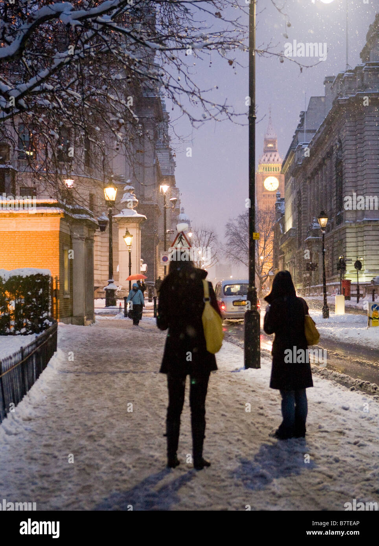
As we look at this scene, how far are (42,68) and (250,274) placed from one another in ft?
20.4

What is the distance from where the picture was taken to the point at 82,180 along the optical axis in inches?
1432

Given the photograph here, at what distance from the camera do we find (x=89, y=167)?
10.8 metres

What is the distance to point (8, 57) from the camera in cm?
686

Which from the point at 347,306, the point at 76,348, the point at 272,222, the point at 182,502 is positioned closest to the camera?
the point at 182,502

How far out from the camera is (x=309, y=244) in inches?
2450

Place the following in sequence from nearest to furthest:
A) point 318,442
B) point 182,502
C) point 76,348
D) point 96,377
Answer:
point 182,502 < point 318,442 < point 96,377 < point 76,348

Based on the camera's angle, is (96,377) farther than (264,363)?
No

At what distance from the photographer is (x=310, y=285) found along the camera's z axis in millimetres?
64250

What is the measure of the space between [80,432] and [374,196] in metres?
45.1

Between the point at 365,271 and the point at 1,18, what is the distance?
4202 cm

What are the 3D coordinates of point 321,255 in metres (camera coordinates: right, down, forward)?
(17.01, -2.26, 59.94)

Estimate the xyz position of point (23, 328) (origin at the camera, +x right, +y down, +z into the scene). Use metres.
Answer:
(-4.01, 1.35, 11.25)

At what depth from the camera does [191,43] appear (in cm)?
716

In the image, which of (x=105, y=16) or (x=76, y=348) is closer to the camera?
(x=105, y=16)

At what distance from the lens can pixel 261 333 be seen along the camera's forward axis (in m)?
17.9

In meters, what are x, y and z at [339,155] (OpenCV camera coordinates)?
(16.58, -12.97, 51.38)

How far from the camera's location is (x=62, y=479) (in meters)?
4.02

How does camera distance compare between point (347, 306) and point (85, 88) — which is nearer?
point (85, 88)

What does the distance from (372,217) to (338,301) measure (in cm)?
2200

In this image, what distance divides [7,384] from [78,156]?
6.79 metres

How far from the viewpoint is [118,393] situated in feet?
24.3

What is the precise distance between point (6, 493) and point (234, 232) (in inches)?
2570
